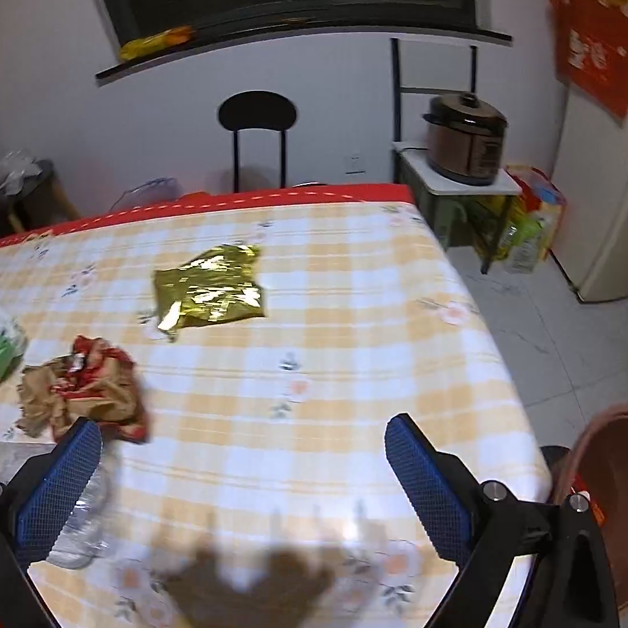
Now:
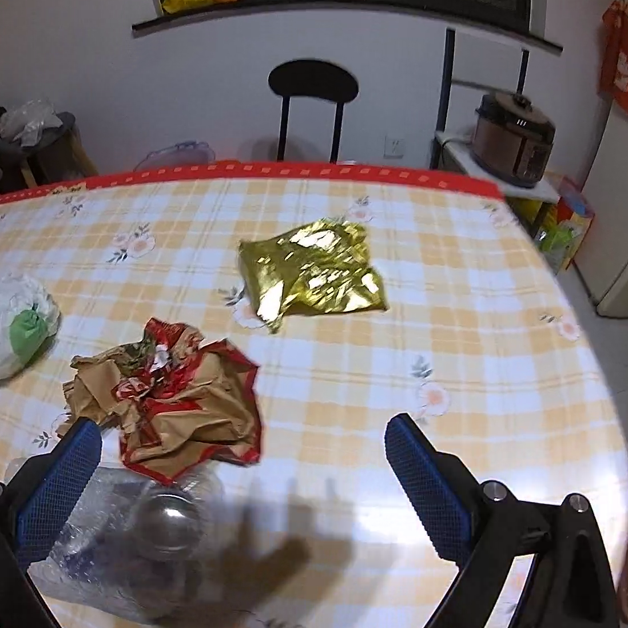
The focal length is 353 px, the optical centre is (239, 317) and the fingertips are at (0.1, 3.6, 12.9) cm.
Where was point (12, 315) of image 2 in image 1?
out of view
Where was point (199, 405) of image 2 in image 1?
[102, 395]
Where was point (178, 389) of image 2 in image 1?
[87, 383]
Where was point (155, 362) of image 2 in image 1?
[74, 366]
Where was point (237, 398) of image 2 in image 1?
[125, 389]
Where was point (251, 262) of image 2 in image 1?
[160, 287]
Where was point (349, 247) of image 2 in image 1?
[241, 266]
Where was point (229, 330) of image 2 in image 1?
[139, 342]
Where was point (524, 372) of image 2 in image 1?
[399, 359]
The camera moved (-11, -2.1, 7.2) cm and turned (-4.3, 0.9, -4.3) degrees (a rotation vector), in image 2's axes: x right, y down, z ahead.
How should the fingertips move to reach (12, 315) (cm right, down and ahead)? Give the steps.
In image 1: out of view, so can't triangulate
Estimated depth ≈ 28.0 cm
Right of the camera ≈ -21.2 cm
Down from the camera ≈ -0.2 cm
From the fingertips = (right, down, depth) − fingertips = (-21.2, -0.2, 28.0) − (0.1, 3.6, 12.9) = (-21.3, -3.8, 15.1) cm
Between the fingers? no
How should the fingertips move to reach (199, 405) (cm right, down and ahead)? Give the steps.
In image 1: (102, 395)
Lens distortion: too large to triangulate
Estimated depth ≈ 22.9 cm
Right of the camera ≈ -2.6 cm
Down from the camera ≈ 5.9 cm
From the fingertips = (right, down, depth) − fingertips = (-2.6, 5.9, 22.9) − (0.1, 3.6, 12.9) = (-2.7, 2.3, 10.0) cm
Between the fingers? no
